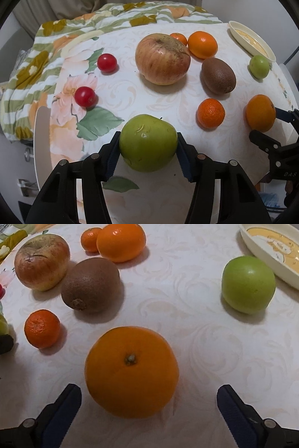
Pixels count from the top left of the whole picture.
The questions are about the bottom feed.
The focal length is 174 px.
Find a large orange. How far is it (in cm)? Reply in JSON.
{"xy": [132, 372], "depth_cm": 8.5}
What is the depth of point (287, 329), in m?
0.135
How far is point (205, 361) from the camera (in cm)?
13.0
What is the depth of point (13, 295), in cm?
19.1
